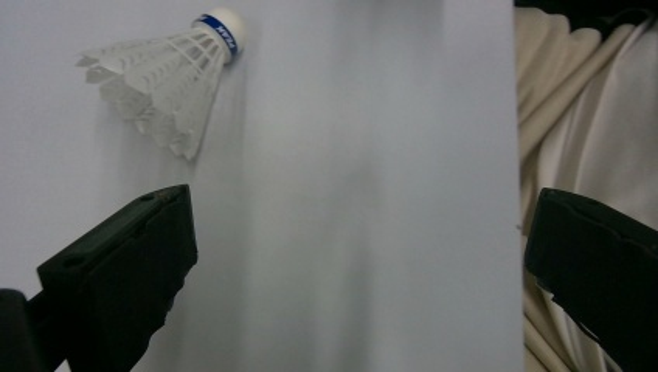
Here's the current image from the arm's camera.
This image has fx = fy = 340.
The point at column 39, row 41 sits 19.6 cm from the camera.
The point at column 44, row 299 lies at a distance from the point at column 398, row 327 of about 16.7 cm.
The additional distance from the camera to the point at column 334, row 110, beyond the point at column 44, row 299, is 14.4 cm.
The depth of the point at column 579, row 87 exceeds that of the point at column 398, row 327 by 7.2 cm.
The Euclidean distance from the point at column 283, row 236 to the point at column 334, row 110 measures 7.9 cm.
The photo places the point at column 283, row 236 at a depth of 18.9 cm.
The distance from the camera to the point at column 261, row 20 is 20.4 cm.
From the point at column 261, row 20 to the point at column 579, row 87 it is 24.1 cm.
